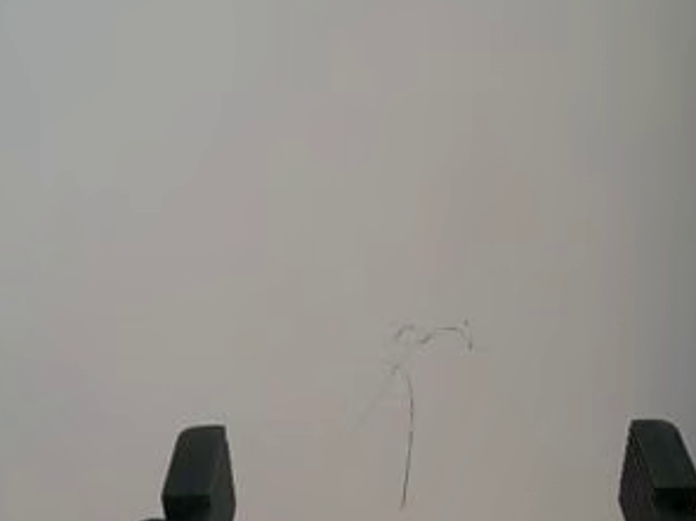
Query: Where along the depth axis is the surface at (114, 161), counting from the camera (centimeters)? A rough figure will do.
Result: About 54 cm.
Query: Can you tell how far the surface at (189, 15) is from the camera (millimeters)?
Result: About 592 mm.
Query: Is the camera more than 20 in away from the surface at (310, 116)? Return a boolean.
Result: True
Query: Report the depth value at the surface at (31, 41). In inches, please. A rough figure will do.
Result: About 20 in.
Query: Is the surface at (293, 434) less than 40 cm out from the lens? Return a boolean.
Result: False
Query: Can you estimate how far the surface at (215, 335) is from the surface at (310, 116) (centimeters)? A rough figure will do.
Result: About 18 cm.
